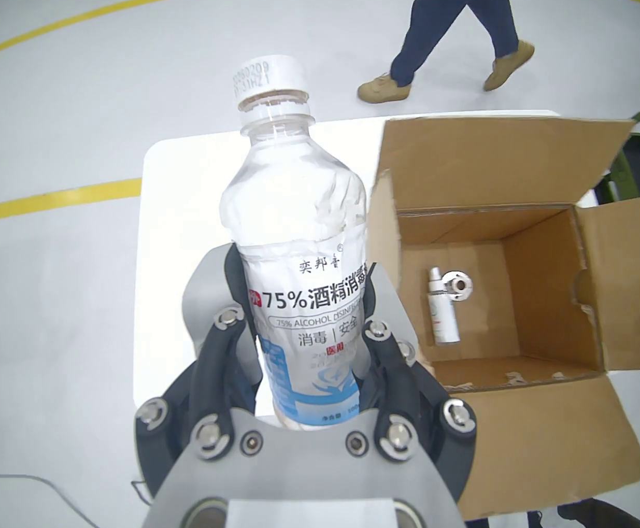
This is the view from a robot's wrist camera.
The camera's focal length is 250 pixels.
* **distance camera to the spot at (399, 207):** 13.1 in
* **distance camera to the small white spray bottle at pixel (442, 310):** 17.2 in
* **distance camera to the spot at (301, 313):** 4.0 in
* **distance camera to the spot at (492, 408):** 10.4 in
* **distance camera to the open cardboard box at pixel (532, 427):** 10.0 in
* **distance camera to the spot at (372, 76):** 51.9 in
